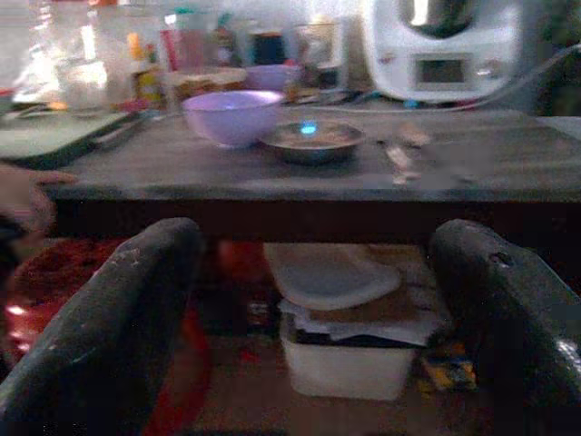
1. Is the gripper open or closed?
The gripper is open, with its two dark fingers spread apart.
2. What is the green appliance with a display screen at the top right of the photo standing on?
The appliance is white, not green; it stands on the counter.
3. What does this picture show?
A blurry view past two dark gripper fingers shows a cluttered counter with bowls, bottles and a white appliance, with containers stored on the shelf below and part of a person's hand at the left.
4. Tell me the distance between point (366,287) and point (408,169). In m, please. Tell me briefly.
About 0.444 m apart.
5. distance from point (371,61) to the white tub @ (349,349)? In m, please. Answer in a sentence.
It comes to 0.579 m.
